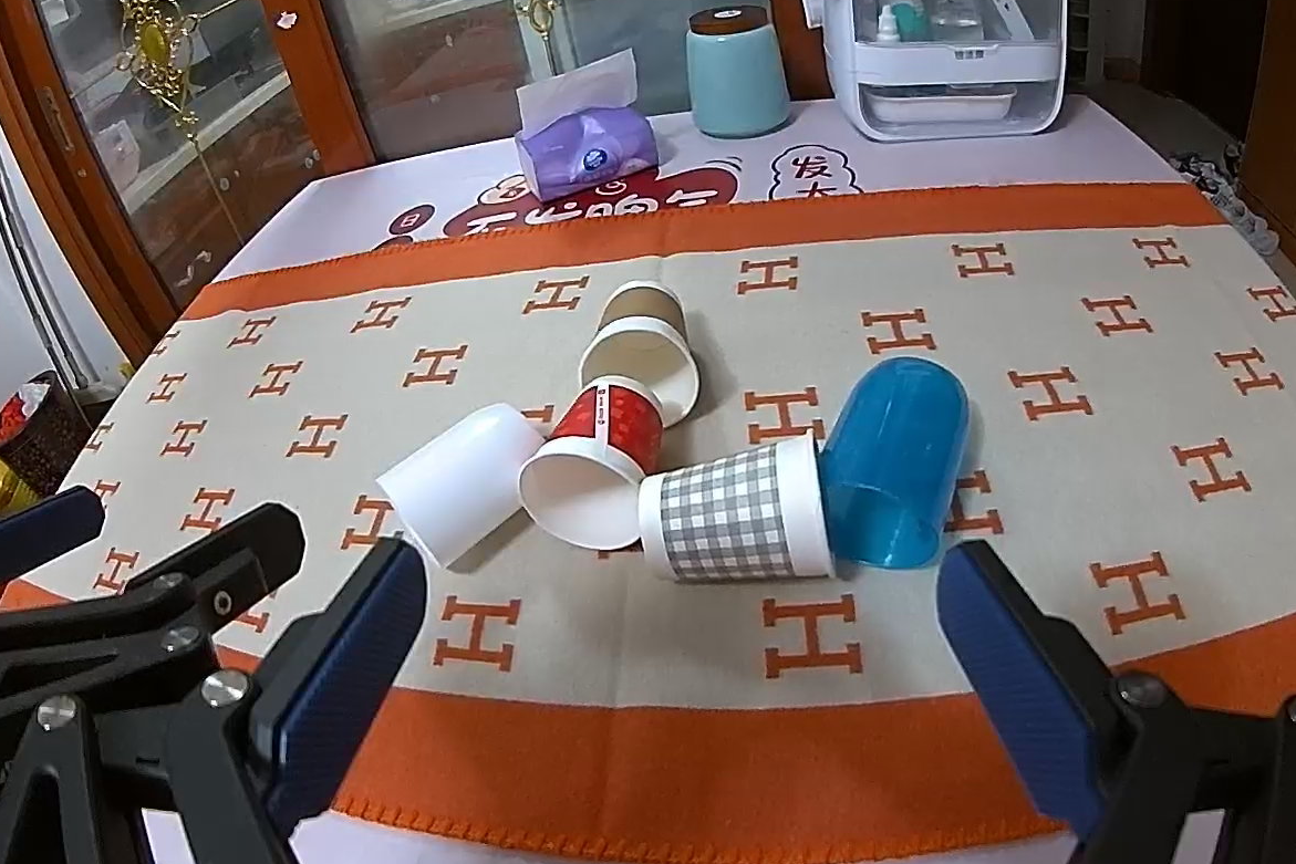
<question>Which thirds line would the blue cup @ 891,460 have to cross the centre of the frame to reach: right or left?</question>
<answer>left</answer>
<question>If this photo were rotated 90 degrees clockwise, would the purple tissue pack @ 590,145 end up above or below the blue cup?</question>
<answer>above</answer>
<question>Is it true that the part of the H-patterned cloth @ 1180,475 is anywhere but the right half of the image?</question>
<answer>no</answer>
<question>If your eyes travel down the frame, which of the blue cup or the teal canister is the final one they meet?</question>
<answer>the blue cup</answer>
